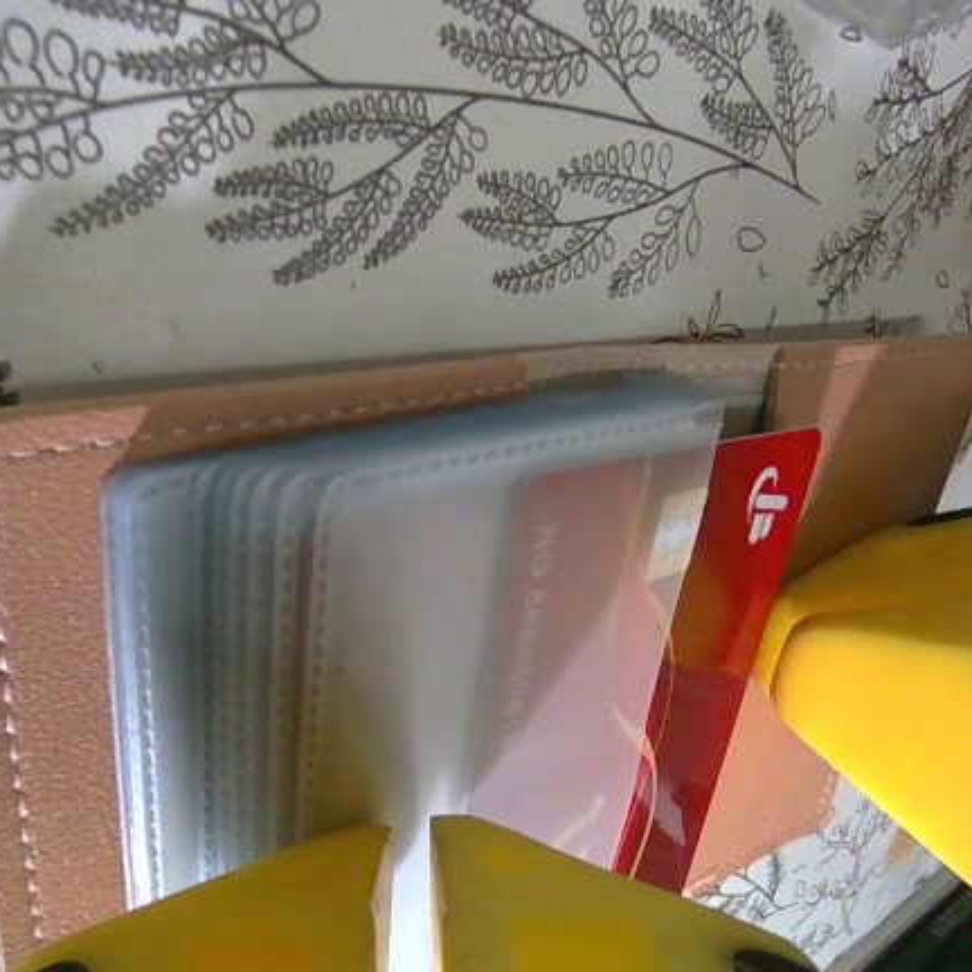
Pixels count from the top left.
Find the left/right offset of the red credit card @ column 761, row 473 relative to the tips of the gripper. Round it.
Right: 2 inches.
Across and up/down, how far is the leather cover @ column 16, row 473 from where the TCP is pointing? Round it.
Left: 1 inch, up: 2 inches.
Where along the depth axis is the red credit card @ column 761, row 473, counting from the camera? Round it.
Approx. 4 inches.
